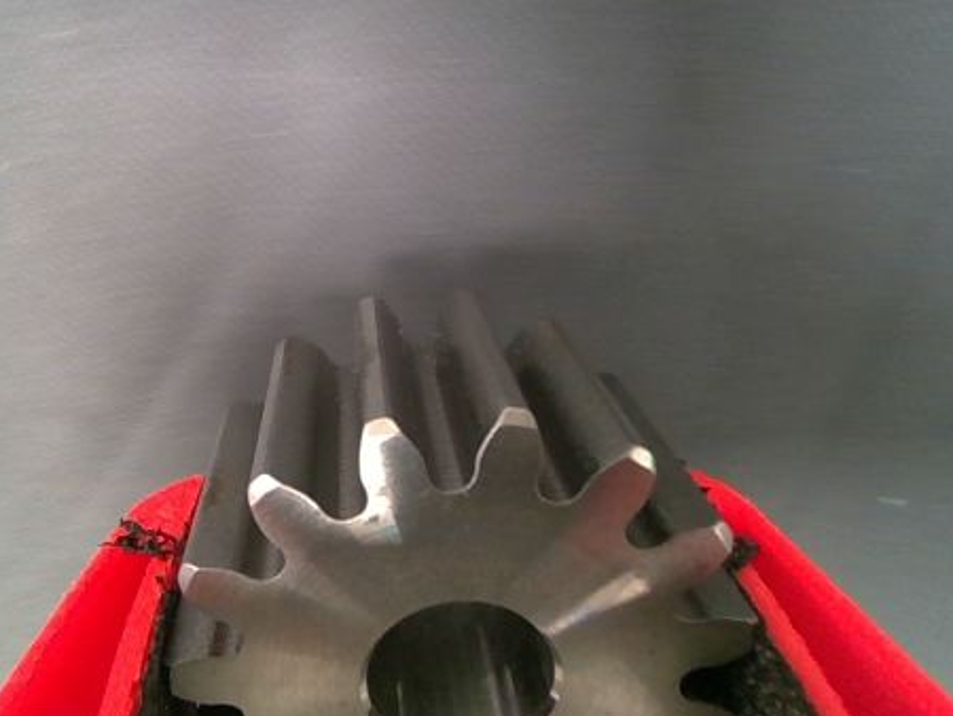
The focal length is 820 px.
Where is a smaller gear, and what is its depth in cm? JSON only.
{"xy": [458, 630], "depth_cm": 7.8}
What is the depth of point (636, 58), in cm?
10.1
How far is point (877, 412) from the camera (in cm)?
12.9
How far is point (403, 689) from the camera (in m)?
0.075
